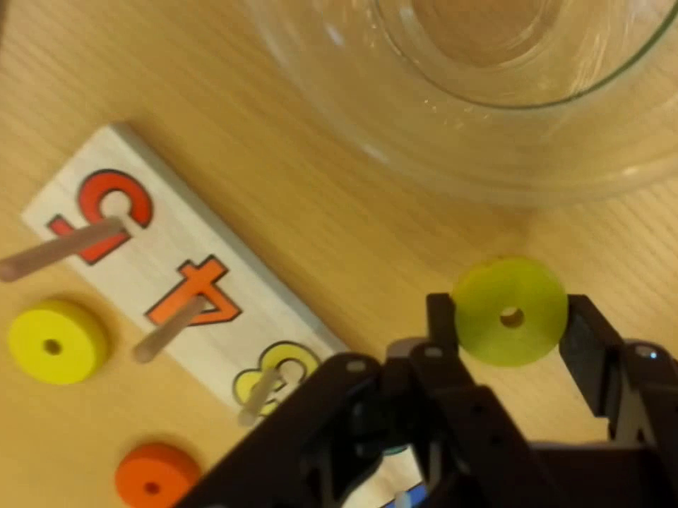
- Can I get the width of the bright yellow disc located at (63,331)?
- 4.0 cm
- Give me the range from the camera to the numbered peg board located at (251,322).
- 20.6 cm
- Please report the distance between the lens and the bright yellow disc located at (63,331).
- 21.2 cm
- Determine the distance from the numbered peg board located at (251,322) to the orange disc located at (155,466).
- 9.2 cm
